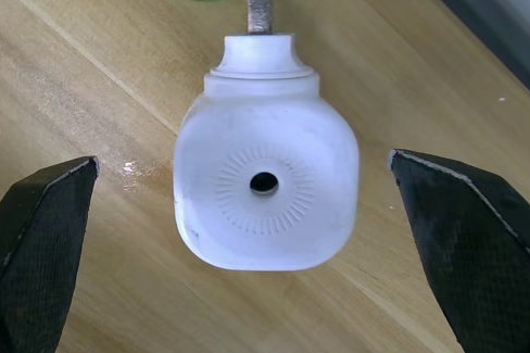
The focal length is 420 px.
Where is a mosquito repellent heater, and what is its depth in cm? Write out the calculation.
Pixel: (266, 185)
Opposite edges: (181, 126), (349, 126)
Size in pixels = 349 - 181 = 168 px
Real size ~ 4.3 cm
Distance = focal length * real size / size in pixels = 420 * 4.3 / 168 = 10.8 cm
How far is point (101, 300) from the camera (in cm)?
16.5
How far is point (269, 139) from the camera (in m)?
0.104
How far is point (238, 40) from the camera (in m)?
0.111
